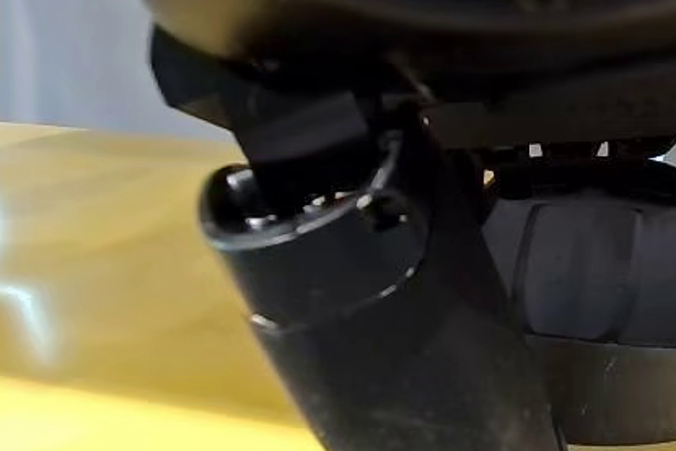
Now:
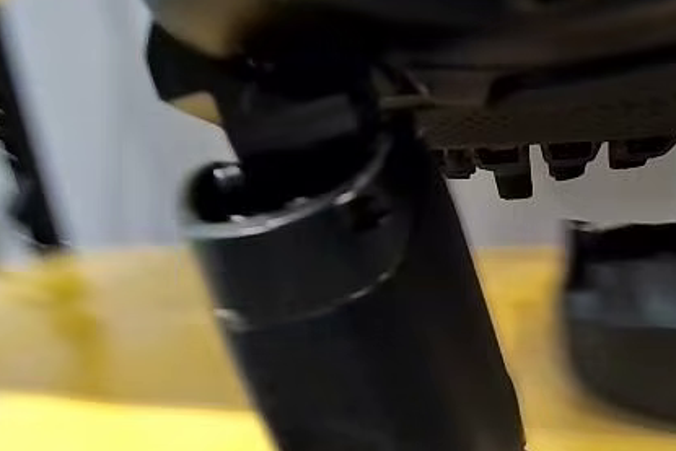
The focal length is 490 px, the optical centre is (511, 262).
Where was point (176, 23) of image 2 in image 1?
on the gripper
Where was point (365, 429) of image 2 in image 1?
on the gripper
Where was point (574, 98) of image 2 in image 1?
on the gripper
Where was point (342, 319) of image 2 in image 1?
on the gripper
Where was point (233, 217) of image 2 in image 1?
on the gripper
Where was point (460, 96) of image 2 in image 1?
on the gripper
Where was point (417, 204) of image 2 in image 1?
on the gripper
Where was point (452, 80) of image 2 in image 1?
on the gripper
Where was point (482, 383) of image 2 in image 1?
on the gripper
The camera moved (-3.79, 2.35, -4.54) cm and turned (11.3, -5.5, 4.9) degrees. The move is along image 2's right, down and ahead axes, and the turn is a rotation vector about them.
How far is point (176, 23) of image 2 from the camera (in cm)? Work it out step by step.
Match in image 1: it moves with the camera, so can't triangulate
Depth by eye ~ 5.5 cm
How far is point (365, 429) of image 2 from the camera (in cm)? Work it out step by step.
Match in image 1: it moves with the camera, so can't triangulate
Depth by eye ~ 6.5 cm
